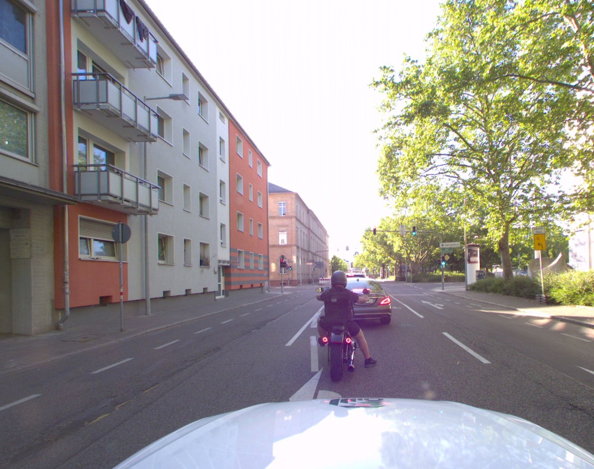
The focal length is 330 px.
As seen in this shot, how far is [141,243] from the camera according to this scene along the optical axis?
14394 mm

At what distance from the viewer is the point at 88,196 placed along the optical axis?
37.5ft

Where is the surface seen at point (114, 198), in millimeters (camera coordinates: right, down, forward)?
(-5547, -1041, 11705)

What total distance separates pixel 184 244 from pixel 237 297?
739cm

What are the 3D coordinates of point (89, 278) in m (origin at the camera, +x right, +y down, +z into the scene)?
(-6.45, 1.48, 11.73)

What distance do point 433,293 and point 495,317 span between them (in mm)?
15141

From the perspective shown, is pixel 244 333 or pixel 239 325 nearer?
pixel 244 333

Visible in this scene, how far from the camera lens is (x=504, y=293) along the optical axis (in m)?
17.8

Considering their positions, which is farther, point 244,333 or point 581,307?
point 581,307

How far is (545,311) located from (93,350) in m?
13.9

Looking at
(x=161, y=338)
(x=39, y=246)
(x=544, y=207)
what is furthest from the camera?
(x=544, y=207)

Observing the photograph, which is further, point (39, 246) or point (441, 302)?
point (441, 302)

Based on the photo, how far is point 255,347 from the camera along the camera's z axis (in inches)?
281

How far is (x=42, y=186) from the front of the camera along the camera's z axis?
423 inches

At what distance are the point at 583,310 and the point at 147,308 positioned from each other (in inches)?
647

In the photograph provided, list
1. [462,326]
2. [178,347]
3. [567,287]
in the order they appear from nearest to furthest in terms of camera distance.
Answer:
[178,347] → [462,326] → [567,287]

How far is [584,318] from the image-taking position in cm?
863

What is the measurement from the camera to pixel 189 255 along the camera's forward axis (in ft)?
59.8

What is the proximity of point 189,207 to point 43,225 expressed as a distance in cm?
807

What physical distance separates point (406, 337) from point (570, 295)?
371 inches

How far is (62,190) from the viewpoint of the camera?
11.2 m

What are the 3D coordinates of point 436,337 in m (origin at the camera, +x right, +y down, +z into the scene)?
(3.33, 2.40, 7.22)

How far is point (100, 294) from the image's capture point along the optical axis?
12061 mm
